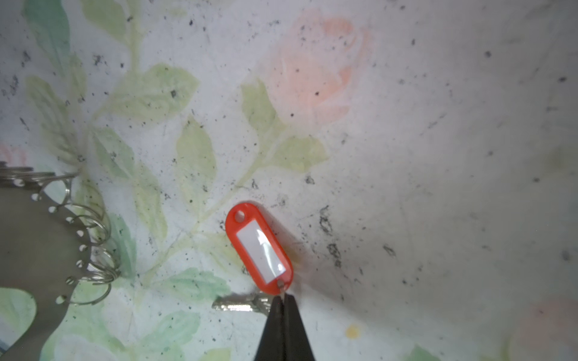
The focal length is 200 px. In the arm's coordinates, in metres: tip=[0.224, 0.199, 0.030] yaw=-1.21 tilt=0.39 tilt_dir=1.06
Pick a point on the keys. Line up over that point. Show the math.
Keys: at (241, 304)
Spot straight below the gripper: (288, 286)
Error right in the picture ≈ -0.030 m
Error up in the picture ≈ -0.019 m
Picture right, in the arm's axes = (cos(yaw), sin(yaw)) = (cos(-1.21), sin(-1.21)) = (0.353, -0.936)
Picture up, in the arm's axes = (-sin(yaw), cos(yaw)) = (0.936, 0.353)
Move = error right × picture right + error up × picture up = -0.030 × (0.353, -0.936) + (-0.019) × (0.936, 0.353) = (-0.028, 0.021) m
New position = tip + move = (0.224, 0.199) + (-0.028, 0.021) = (0.196, 0.220) m
Distance to move = √((-0.028)² + 0.021²) = 0.035 m
Lined up before the move (within 0.02 m)? 0.035 ≥ 0.02, so no
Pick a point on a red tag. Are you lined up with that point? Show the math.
Red tag: at (259, 246)
Spot straight below the gripper: (288, 286)
Error right in the picture ≈ -0.015 m
Error up in the picture ≈ 0.019 m
Picture right, in the arm's axes = (cos(yaw), sin(yaw)) = (cos(-1.21), sin(-1.21)) = (0.353, -0.936)
Picture up, in the arm's axes = (-sin(yaw), cos(yaw)) = (0.936, 0.353)
Move = error right × picture right + error up × picture up = -0.015 × (0.353, -0.936) + 0.019 × (0.936, 0.353) = (0.012, 0.021) m
New position = tip + move = (0.224, 0.199) + (0.012, 0.021) = (0.236, 0.220) m
Distance to move = √(0.012² + 0.021²) = 0.024 m
Lined up (within 0.02 m)? 0.024 ≥ 0.02, so no
